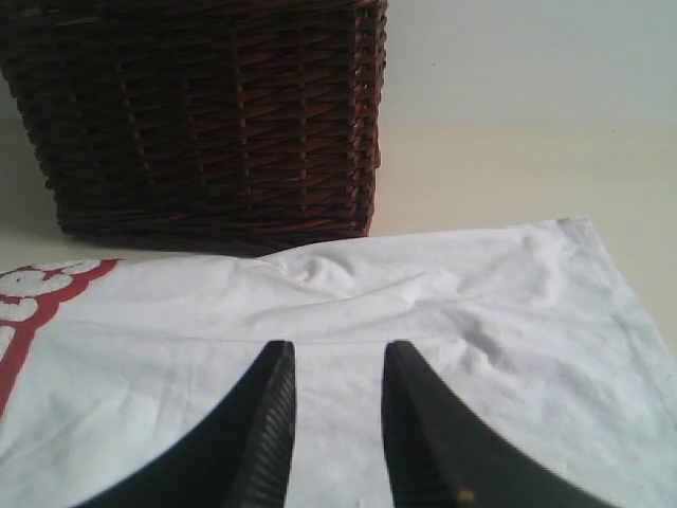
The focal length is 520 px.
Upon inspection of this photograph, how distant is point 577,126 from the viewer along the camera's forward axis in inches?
26.09

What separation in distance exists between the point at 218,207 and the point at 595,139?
0.465m

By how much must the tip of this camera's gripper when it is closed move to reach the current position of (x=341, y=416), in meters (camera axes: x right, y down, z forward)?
(0.003, 0.076, 0.190)

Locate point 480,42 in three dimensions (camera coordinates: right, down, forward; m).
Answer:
(0.168, -0.224, 0.614)

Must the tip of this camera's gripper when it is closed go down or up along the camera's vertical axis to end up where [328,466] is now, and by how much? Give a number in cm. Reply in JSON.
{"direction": "down", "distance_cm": 9.4}

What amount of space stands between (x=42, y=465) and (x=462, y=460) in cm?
29.1

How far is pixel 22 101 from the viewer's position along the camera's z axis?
395mm

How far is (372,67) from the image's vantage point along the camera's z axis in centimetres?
36.6

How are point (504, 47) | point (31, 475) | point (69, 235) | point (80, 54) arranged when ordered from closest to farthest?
1. point (31, 475)
2. point (80, 54)
3. point (69, 235)
4. point (504, 47)

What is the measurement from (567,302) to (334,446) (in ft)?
0.701

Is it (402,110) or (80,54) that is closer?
(80,54)

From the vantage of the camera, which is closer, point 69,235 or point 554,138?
point 69,235

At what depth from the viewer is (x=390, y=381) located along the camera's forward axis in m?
0.104

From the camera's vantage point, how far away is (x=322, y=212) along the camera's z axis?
425 millimetres

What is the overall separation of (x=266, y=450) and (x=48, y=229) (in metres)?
0.477

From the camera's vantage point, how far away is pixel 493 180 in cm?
55.3

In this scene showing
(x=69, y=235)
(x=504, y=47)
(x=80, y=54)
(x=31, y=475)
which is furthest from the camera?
(x=504, y=47)

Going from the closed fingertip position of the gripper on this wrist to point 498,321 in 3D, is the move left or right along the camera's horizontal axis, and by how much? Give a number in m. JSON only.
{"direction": "right", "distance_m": 0.117}

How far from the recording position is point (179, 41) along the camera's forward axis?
0.350 metres

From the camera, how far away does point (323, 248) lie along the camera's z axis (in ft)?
1.407

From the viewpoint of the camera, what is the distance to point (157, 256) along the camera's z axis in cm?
45.3

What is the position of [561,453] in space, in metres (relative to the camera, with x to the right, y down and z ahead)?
(0.125, 0.122, 0.293)

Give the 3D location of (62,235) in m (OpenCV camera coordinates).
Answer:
(-0.247, 0.001, 0.474)

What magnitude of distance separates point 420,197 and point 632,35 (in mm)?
323

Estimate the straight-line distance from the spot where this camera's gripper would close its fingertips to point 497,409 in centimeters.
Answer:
23.3

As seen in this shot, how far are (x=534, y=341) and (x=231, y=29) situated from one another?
0.294 m

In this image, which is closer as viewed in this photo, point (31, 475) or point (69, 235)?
point (31, 475)
